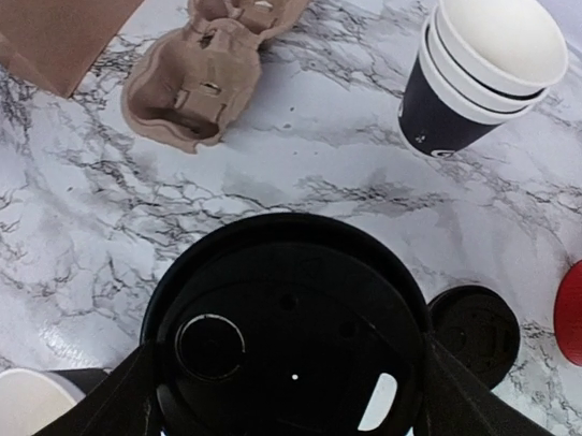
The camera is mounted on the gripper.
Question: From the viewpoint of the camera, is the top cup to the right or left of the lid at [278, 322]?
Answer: right

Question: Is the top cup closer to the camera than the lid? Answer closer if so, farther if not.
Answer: farther

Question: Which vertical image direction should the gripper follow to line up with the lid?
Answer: up

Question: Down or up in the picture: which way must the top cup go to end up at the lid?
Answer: down

